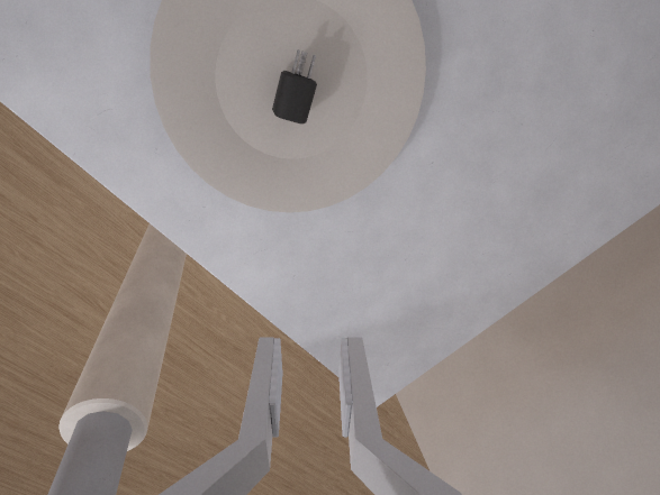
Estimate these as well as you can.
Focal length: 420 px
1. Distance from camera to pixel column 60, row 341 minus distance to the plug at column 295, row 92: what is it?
1052 millimeters.
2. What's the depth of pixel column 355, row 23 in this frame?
332 millimeters.
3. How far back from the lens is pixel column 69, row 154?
337 millimeters.
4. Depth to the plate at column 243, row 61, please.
329 millimeters.
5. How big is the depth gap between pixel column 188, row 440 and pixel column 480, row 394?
1066 millimeters.
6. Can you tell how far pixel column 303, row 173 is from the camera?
376 millimeters.
